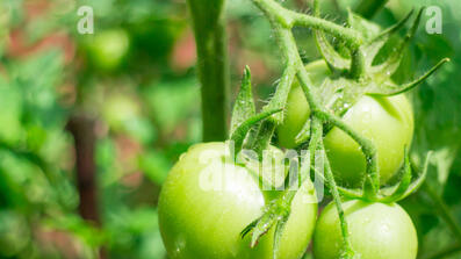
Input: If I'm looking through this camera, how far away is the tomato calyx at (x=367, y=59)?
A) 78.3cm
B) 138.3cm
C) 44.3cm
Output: C
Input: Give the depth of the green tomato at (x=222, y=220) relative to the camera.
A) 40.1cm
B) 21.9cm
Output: A
